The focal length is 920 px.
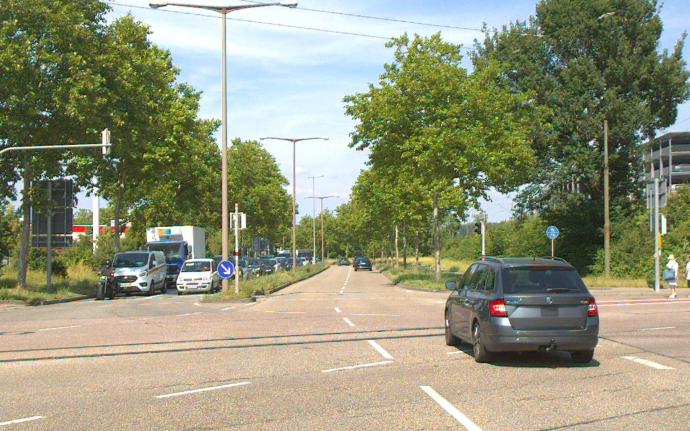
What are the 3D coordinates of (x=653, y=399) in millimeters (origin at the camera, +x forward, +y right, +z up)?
(9635, 3227, -1835)

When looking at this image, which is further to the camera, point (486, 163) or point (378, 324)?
point (486, 163)

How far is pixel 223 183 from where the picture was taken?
6823 centimetres

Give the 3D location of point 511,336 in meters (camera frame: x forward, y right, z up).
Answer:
(12.12, 2.19, -1.51)

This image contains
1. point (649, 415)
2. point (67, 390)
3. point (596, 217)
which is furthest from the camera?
point (596, 217)

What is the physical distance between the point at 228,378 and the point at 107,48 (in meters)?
28.7

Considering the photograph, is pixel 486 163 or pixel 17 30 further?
pixel 486 163

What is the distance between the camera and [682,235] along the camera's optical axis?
157 feet

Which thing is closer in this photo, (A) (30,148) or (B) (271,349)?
(B) (271,349)

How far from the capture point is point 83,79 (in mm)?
35484

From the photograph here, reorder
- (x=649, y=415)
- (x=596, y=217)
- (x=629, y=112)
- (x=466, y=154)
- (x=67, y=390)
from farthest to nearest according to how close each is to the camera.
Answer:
1. (x=596, y=217)
2. (x=629, y=112)
3. (x=466, y=154)
4. (x=67, y=390)
5. (x=649, y=415)

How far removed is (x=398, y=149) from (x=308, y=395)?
40.7 metres

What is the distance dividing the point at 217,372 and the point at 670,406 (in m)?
5.66

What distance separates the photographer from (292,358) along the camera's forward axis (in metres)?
13.6

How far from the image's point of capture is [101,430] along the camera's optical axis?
7904 mm

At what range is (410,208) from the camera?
2585 inches

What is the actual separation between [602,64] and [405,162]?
12392 mm

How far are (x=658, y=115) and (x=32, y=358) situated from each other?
163ft

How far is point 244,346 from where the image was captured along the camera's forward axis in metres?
15.3

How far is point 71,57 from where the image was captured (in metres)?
35.7

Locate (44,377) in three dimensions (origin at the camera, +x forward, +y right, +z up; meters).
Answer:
(11.42, -3.76, -1.93)

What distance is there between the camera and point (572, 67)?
52687 mm

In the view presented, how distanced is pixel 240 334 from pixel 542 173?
124ft
